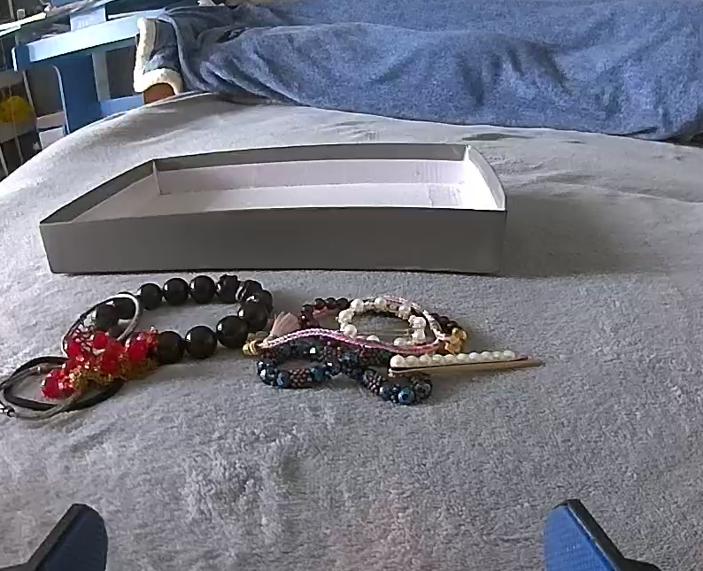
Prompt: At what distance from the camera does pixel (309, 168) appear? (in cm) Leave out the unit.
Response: 47.0

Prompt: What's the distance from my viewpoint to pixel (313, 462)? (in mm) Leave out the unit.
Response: 168

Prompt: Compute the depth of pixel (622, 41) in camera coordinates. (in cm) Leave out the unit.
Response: 90.6

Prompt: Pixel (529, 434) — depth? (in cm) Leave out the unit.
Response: 17.7

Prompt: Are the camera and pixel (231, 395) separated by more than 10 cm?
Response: yes

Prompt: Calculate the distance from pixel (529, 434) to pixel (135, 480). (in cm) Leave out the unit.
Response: 13.4

